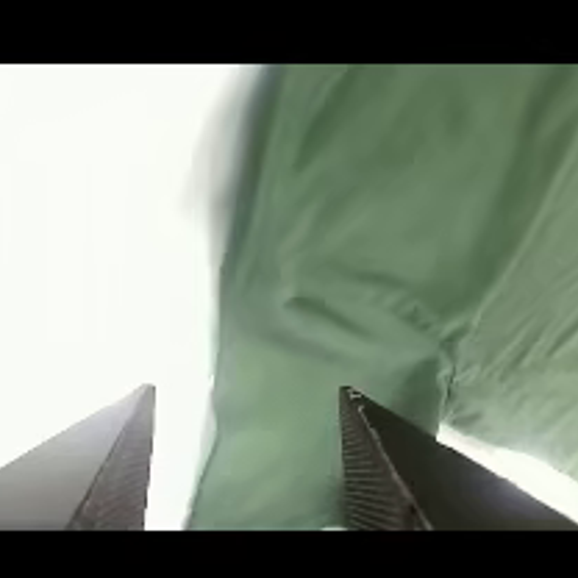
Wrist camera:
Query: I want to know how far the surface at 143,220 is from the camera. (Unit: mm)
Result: 205 millimetres
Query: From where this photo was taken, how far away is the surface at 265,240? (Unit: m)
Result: 0.242 metres
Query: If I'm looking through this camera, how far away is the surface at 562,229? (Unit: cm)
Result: 36.6 centimetres
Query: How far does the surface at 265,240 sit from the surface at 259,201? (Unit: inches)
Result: 0.7 inches
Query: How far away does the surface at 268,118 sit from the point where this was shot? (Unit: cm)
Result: 21.3 centimetres
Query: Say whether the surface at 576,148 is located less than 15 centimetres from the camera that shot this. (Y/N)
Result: N
